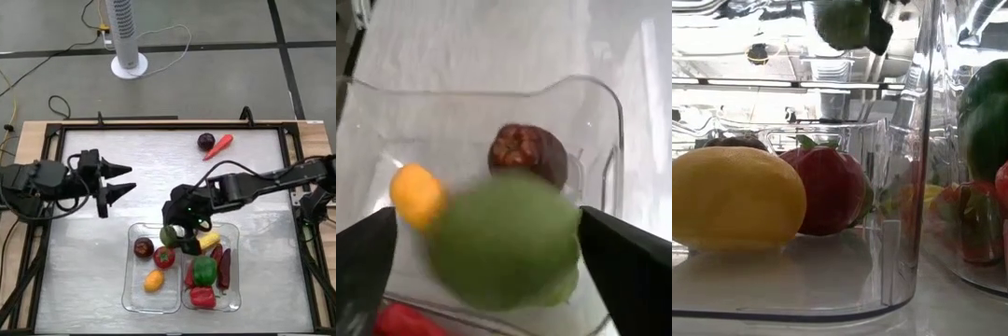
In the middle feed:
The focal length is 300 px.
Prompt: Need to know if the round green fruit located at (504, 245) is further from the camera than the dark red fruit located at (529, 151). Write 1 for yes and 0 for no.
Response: 0

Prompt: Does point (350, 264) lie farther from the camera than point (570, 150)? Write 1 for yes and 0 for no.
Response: 0

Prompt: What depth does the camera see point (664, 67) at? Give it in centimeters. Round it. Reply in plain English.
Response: The distance between the lens and point (664, 67) is 35 cm.

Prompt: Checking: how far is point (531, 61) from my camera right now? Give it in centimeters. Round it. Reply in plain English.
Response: From the viewpoint of this photo, point (531, 61) is 38 cm away.

